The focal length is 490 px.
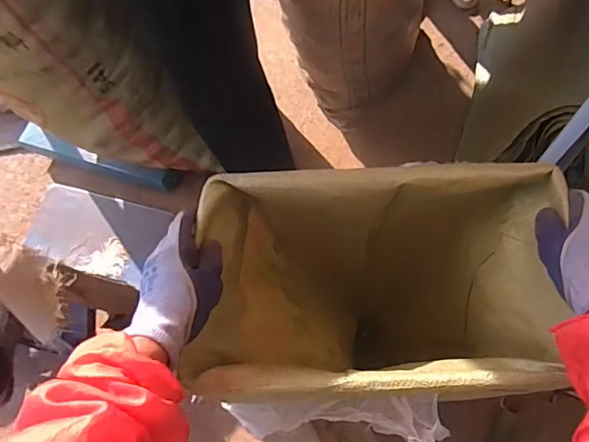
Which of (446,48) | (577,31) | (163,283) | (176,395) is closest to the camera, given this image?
(176,395)

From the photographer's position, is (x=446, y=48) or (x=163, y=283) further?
(x=446, y=48)

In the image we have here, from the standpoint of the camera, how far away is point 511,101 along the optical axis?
4.442 ft

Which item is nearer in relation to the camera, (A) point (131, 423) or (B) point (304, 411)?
(A) point (131, 423)

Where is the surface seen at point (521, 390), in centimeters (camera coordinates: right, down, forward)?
(21.6, 16.1, 41.5)

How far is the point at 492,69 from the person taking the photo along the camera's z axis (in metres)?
1.40

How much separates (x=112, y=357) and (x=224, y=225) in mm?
206

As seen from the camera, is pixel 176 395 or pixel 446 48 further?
pixel 446 48

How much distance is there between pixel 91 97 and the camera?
3.964 ft

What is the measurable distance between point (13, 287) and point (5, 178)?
87.0 centimetres

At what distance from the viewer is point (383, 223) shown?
629 mm

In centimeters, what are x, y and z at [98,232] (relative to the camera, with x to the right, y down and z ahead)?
(-54.8, 4.6, 156.7)

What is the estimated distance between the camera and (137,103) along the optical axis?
128.5 centimetres

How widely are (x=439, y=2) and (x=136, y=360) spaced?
1633 millimetres

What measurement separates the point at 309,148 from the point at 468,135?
0.50 m

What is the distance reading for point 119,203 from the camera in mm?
1571

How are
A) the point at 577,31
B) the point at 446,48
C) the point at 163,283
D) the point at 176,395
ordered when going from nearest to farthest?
the point at 176,395 < the point at 163,283 < the point at 577,31 < the point at 446,48

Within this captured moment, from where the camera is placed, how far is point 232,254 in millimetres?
575

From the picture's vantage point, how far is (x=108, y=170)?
1562 millimetres

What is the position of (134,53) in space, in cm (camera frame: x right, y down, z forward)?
(-32.9, -35.5, 120.6)

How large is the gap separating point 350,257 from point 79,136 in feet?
2.61

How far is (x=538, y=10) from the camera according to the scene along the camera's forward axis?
1305 mm

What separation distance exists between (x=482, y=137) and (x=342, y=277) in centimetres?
80.7
